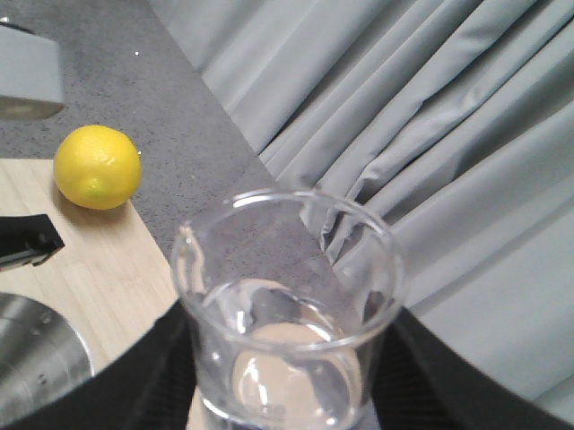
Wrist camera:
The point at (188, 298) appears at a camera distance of 3.4in.
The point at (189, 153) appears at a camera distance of 23.4in.
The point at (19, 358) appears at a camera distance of 4.9in.
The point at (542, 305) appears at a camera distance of 22.2in.
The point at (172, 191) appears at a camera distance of 20.0in.
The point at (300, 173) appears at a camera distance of 27.7in.
